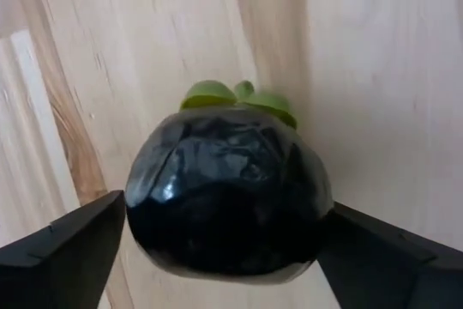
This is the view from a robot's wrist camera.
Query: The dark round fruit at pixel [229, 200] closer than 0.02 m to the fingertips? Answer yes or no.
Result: no
